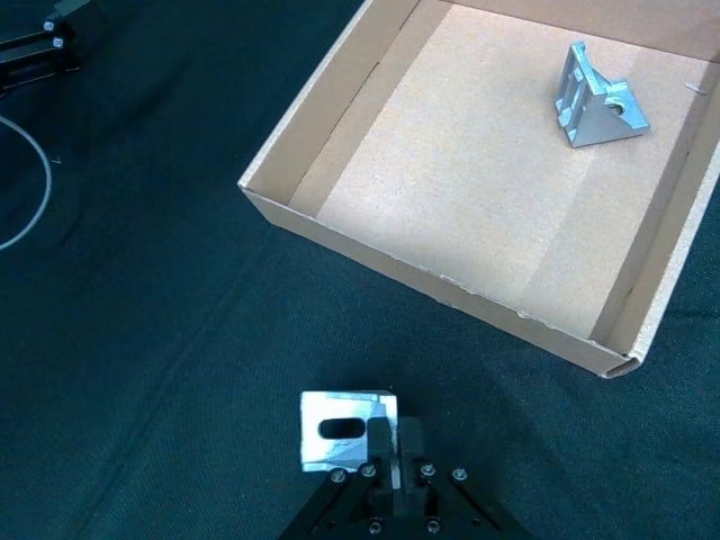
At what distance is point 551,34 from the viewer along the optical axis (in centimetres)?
27.7

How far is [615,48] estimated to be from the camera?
10.44 inches

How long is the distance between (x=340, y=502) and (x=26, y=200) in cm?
31.6

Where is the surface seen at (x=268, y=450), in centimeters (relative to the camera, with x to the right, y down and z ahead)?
(-4.4, 8.8, 21.6)

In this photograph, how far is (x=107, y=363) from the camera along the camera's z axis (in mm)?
250

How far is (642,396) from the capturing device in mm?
196

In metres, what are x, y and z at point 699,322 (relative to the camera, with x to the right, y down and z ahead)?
(0.158, 0.024, 0.203)

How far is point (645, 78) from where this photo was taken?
0.254 meters

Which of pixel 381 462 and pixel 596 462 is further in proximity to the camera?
pixel 596 462

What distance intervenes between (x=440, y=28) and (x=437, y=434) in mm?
257

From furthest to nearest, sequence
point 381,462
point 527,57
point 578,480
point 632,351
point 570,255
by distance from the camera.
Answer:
point 527,57 > point 570,255 > point 578,480 > point 632,351 > point 381,462

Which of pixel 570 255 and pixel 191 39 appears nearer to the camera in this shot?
pixel 570 255

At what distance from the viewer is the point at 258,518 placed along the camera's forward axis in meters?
0.206

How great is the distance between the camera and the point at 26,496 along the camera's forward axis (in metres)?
0.230

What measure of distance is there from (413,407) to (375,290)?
6.3 cm

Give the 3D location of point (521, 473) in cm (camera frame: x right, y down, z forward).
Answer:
(7.1, 8.9, 19.3)

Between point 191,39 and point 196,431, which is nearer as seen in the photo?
point 196,431

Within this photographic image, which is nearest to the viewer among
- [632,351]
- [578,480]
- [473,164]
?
[632,351]

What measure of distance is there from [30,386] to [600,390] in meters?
0.304

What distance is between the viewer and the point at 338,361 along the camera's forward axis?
227 mm

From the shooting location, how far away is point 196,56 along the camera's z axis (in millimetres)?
332

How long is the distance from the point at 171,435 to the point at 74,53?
0.677 ft

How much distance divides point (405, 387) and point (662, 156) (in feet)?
0.601
